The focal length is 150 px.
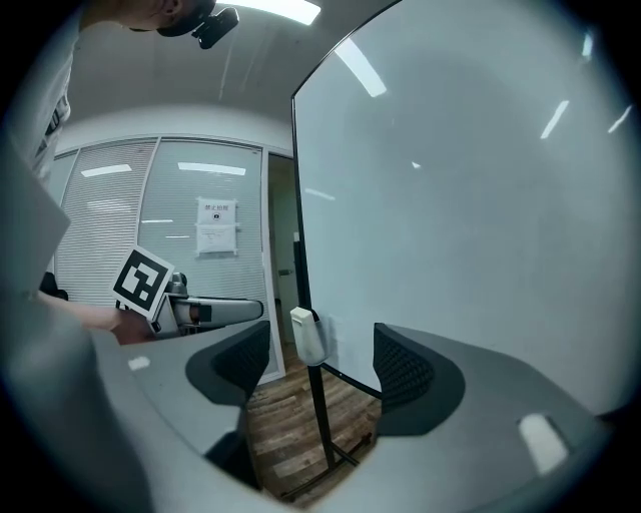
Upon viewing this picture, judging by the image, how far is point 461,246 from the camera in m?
0.133

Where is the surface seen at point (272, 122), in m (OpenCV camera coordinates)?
(-0.569, -1.577, 1.430)

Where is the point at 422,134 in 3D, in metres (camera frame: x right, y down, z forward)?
(0.136, -0.160, 0.148)

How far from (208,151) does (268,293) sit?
1.446 metres

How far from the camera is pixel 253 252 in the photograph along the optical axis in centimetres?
126.3

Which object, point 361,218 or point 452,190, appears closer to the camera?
point 452,190

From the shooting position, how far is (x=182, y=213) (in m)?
0.945

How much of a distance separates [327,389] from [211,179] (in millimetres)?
2115

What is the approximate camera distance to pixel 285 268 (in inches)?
58.27

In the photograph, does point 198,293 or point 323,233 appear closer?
point 323,233

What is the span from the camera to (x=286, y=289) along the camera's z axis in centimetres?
148.3

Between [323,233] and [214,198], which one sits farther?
[214,198]

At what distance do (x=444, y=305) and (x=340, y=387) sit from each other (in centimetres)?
146.7

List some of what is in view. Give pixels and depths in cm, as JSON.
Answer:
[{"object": "box", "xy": [308, 334], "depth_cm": 26.6}]

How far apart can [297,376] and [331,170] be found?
5.550ft

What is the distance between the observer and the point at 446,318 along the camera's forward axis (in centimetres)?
14.5

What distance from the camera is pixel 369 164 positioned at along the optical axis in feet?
0.716

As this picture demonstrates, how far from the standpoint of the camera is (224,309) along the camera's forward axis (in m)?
0.154
